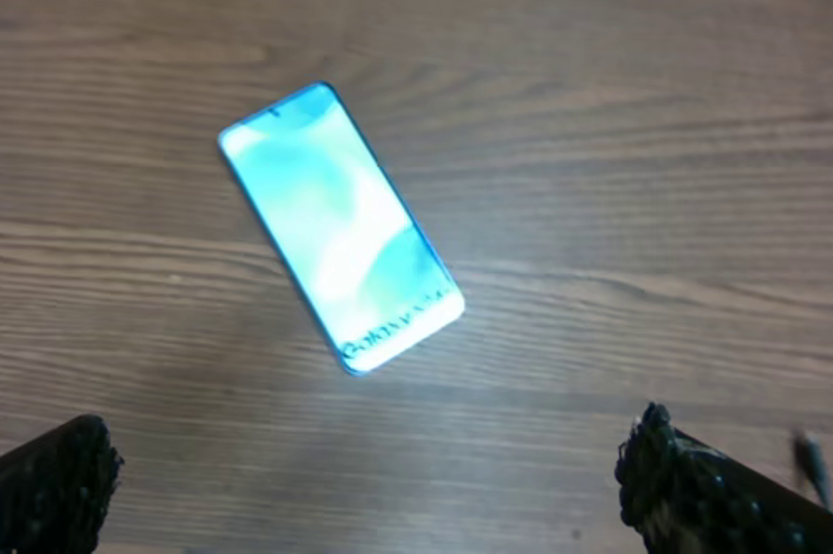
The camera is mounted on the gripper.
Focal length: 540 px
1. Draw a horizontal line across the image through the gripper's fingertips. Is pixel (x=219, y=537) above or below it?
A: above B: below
B: below
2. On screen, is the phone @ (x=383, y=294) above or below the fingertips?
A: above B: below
A: above
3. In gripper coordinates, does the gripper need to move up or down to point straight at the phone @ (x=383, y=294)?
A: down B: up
A: down
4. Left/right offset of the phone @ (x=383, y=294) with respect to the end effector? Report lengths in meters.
right by 0.003 m
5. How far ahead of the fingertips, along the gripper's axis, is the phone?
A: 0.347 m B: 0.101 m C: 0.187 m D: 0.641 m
C: 0.187 m
